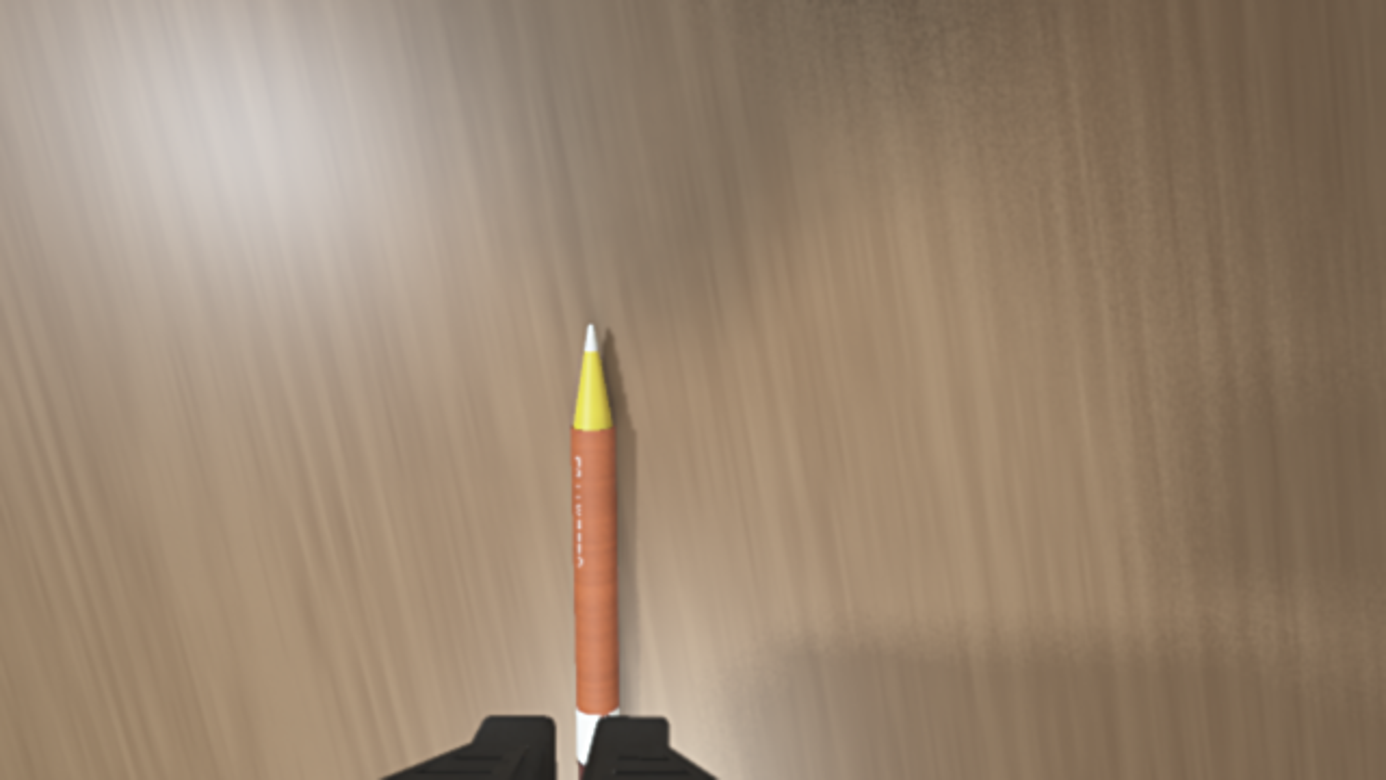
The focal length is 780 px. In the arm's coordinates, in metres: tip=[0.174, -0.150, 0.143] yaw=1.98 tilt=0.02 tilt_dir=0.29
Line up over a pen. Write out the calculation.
Pen: pixel (594, 551)
Spot straight below the gripper: (625, 586)
Error right in the picture ~ -0.005 m
Error up in the picture ~ 0.011 m
Picture right, in the arm's axes = (cos(yaw), sin(yaw)) = (cos(1.98), sin(1.98)) = (-0.398, 0.917)
Picture up, in the arm's axes = (-sin(yaw), cos(yaw)) = (-0.917, -0.398)
Move = error right * picture right + error up * picture up = -0.005 * (-0.398, 0.917) + 0.011 * (-0.917, -0.398) = (-0.008, -0.009) m
Target = tip + move = (0.174, -0.150) + (-0.008, -0.009) = (0.166, -0.159) m
Distance to move = sqrt((-0.008)**2 + (-0.009)**2) = 0.012 m
Lined up before moving (within 0.02 m)? 0.012 < 0.02, so yes
